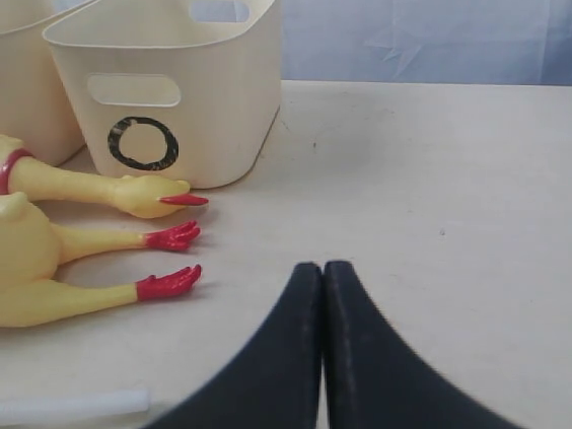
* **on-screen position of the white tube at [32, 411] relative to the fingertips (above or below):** below
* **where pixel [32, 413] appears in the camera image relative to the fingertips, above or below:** below
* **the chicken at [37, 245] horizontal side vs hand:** left
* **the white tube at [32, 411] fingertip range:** 24.5 centimetres
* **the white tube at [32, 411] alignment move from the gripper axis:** 15.7 centimetres to the left and 15.2 centimetres down
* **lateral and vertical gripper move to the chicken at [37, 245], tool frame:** 19.5 centimetres to the left and 10.3 centimetres down
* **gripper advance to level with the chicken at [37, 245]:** 20.8 centimetres
